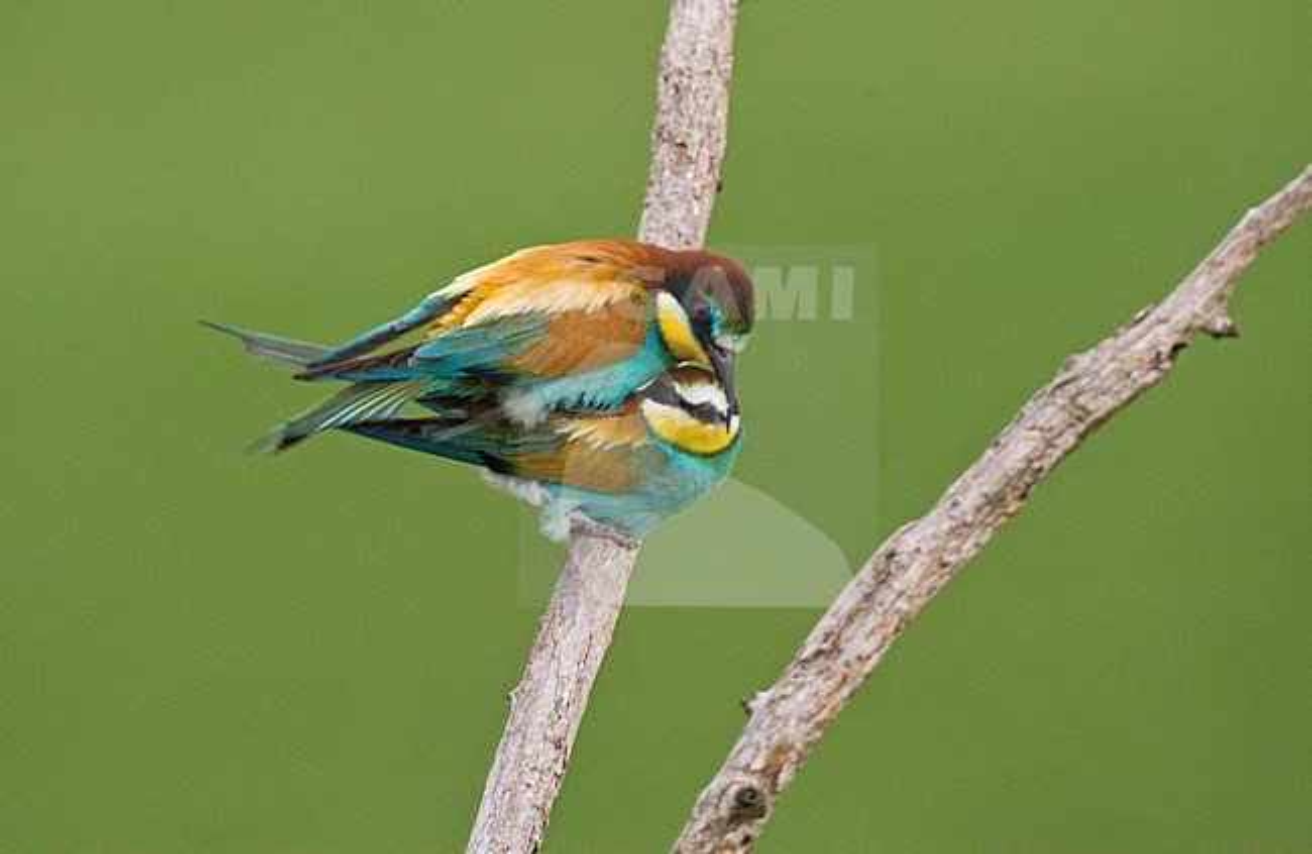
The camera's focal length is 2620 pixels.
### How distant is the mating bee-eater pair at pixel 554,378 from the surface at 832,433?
139mm

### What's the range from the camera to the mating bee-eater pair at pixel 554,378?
1104mm

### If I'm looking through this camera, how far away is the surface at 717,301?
1100mm

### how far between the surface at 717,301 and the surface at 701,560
151mm

